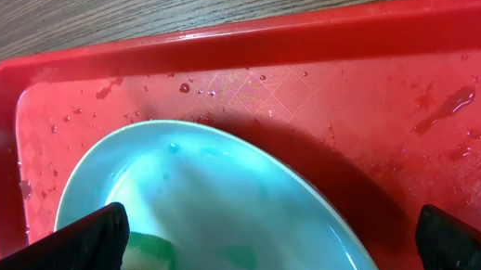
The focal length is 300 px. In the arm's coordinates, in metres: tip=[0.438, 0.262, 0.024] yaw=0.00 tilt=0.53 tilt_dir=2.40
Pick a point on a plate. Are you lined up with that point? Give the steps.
Plate: pixel (218, 192)
Where the gripper would land: (294, 195)
Gap right in the image ≈ -0.035 m
Gap up in the image ≈ -0.004 m
Image right, in the arm's axes = (cos(yaw), sin(yaw)) = (cos(0.00), sin(0.00)) = (1.000, 0.000)
Image up, in the arm's axes = (-sin(yaw), cos(yaw)) = (0.000, 1.000)
Move = gap right × image right + gap up × image up = -0.035 × (1.000, 0.000) + (-0.004) × (0.000, 1.000) = (-0.035, -0.004) m
New position = tip + move = (0.438, 0.262) + (-0.035, -0.004) = (0.403, 0.258) m
Length of the move = √((-0.035)² + (-0.004)²) = 0.035 m
Lined up (within 0.02 m)? 0.035 ≥ 0.02, so no
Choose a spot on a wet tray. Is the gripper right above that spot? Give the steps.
Wet tray: pixel (423, 62)
Where the gripper would land: (294, 195)
Gap right in the image ≈ 0.042 m
Gap up in the image ≈ 0.049 m
Image right, in the arm's axes = (cos(yaw), sin(yaw)) = (cos(0.00), sin(0.00)) = (1.000, 0.000)
Image up, in the arm's axes = (-sin(yaw), cos(yaw)) = (0.000, 1.000)
Move = gap right × image right + gap up × image up = 0.042 × (1.000, 0.000) + 0.049 × (0.000, 1.000) = (0.042, 0.049) m
New position = tip + move = (0.438, 0.262) + (0.042, 0.049) = (0.480, 0.311) m
Length of the move = √(0.042² + 0.049²) = 0.065 m
Lined up (within 0.02 m)? 0.065 ≥ 0.02, so no
